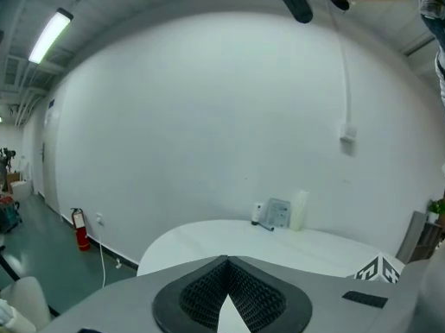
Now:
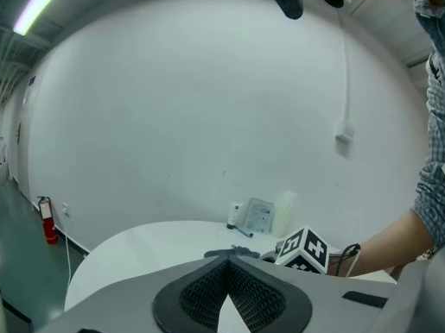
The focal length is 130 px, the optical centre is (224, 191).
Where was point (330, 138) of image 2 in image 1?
[335, 140]
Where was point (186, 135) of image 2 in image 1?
[211, 149]
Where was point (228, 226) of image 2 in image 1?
[252, 223]
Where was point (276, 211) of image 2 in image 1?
[292, 208]
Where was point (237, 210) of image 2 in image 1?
[259, 208]
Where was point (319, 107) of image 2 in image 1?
[322, 113]
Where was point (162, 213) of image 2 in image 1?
[193, 216]
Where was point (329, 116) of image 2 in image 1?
[332, 120]
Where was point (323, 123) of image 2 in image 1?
[327, 128]
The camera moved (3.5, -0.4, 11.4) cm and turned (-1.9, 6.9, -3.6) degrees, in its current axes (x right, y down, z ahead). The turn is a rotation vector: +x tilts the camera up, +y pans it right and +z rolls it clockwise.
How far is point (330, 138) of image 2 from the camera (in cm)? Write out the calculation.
In image 1: (335, 140)
Lens distortion: too large to triangulate
Estimated depth ≈ 50.5 cm
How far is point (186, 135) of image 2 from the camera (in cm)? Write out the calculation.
In image 1: (211, 149)
Lens distortion: too large to triangulate
Estimated depth ≈ 53.8 cm
